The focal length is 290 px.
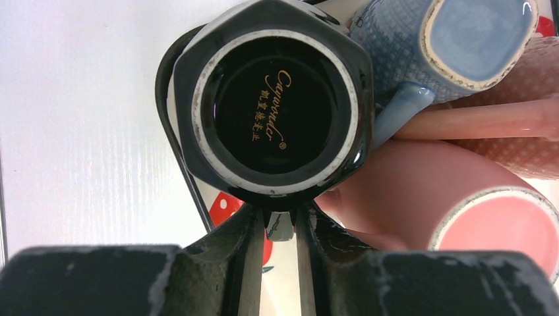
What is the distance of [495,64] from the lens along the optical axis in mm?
106

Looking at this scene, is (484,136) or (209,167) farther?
(484,136)

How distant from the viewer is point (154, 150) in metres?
0.19

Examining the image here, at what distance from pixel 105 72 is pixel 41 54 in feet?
0.13

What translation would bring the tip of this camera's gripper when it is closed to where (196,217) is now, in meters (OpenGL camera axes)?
(-0.060, -0.023, -0.052)

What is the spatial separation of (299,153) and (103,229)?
176 millimetres

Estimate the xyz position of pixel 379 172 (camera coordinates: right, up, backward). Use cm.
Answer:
(4.4, -0.6, -13.0)

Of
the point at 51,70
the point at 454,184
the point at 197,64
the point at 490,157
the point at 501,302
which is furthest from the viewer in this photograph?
the point at 51,70

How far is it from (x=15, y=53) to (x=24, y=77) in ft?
0.05

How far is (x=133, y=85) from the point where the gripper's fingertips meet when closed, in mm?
121

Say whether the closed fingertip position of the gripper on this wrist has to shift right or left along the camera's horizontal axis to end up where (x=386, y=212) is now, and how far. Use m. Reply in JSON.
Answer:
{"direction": "right", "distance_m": 0.046}

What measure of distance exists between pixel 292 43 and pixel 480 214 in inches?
3.53

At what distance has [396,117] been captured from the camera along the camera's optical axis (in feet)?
0.41

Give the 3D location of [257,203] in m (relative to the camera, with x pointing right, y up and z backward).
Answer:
(-0.009, -0.014, -0.092)

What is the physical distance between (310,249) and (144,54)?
0.17 meters

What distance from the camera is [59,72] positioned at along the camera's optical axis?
17.9 cm

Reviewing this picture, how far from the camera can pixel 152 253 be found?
0.110 feet

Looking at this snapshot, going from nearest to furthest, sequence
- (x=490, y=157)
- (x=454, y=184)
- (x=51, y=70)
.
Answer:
1. (x=454, y=184)
2. (x=490, y=157)
3. (x=51, y=70)

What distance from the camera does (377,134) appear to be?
0.429ft

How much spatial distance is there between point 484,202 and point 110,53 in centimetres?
21.5

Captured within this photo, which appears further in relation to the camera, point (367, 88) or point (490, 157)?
point (490, 157)

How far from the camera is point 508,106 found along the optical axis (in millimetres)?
115

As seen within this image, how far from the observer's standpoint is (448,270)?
0.03 m

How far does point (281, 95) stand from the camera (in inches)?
3.60

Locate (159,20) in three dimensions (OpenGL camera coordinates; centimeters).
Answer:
(-7.8, 8.7, -17.8)

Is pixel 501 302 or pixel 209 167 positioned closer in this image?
pixel 501 302

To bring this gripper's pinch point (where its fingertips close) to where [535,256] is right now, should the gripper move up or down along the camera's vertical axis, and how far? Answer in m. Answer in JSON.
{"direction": "down", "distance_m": 0.018}
